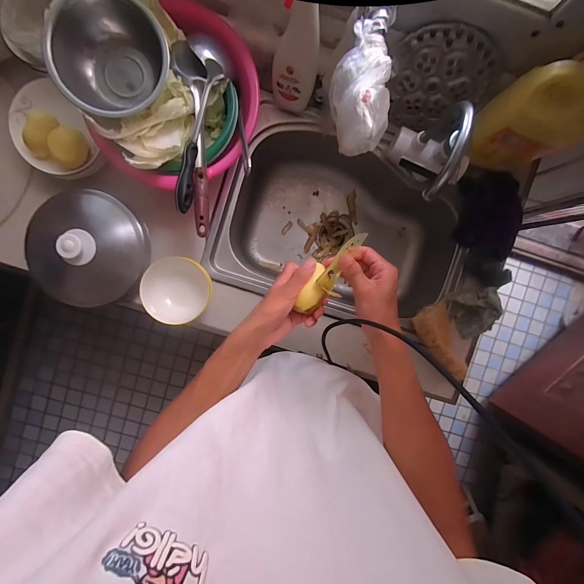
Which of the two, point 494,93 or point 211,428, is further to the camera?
point 494,93

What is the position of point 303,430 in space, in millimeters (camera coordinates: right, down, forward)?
(15, 187, 397)

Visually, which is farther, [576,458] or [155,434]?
[576,458]

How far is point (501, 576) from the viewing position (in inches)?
10.61

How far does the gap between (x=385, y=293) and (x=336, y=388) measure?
0.177 metres

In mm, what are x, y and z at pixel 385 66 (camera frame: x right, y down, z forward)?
(119, -287, 372)

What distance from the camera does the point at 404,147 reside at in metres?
0.566

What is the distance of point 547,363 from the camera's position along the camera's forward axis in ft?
4.708

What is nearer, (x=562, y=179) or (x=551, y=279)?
(x=562, y=179)

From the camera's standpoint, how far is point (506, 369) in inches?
60.93

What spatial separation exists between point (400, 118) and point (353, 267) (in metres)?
0.409

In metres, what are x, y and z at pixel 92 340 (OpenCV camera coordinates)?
(-0.929, 0.226, 1.362)

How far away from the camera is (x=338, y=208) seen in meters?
0.837

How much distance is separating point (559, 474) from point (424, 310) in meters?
1.228

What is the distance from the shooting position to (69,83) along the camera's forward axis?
0.461m

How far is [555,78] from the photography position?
1.381ft

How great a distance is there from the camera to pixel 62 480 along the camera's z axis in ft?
0.841

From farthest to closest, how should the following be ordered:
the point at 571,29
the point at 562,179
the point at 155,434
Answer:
the point at 562,179, the point at 571,29, the point at 155,434

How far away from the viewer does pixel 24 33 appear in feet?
1.691

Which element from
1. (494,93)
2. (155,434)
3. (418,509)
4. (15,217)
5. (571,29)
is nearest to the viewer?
(418,509)

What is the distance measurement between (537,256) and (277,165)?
1466 millimetres

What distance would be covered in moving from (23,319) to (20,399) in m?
0.401

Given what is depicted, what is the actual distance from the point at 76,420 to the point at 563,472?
83.21 inches
